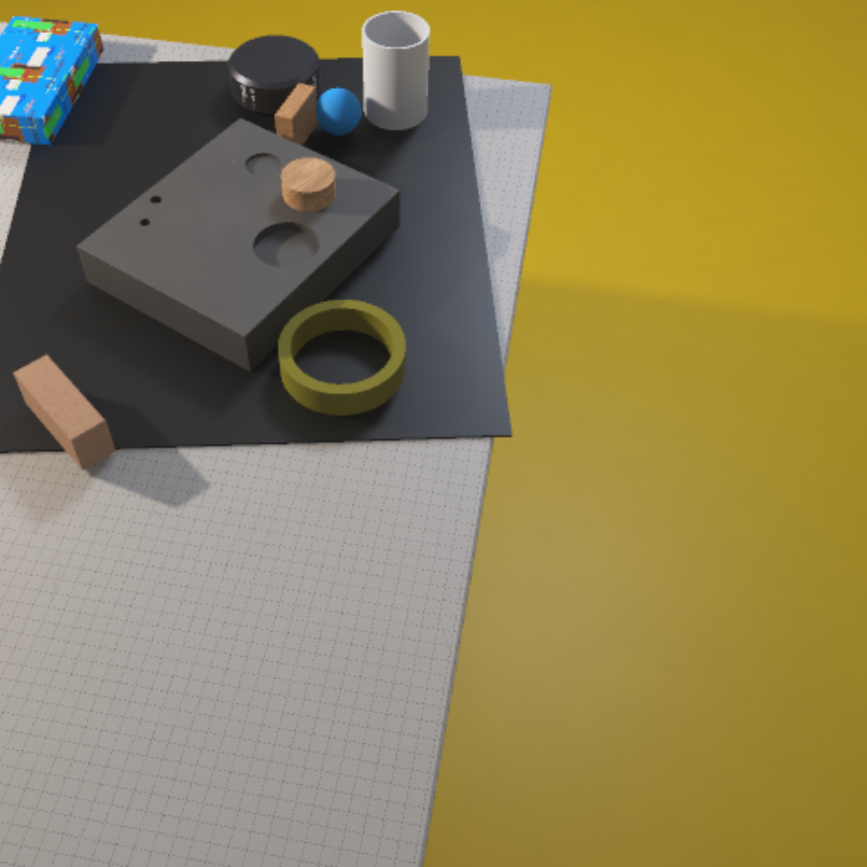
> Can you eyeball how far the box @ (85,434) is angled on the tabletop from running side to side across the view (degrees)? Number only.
48
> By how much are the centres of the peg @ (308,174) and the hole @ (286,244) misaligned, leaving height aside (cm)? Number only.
6
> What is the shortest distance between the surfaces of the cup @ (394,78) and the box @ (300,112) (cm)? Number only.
4
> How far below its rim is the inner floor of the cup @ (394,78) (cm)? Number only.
8
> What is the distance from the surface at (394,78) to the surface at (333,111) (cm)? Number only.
6
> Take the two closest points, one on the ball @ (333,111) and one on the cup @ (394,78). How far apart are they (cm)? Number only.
1
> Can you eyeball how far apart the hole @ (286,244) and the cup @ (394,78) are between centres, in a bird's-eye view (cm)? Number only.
24
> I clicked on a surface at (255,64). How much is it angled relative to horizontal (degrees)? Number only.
0
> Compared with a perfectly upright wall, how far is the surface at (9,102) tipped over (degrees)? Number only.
90
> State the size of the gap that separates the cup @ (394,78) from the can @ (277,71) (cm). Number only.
5
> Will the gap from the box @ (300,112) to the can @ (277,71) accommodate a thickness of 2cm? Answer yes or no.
no
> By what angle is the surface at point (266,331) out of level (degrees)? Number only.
89
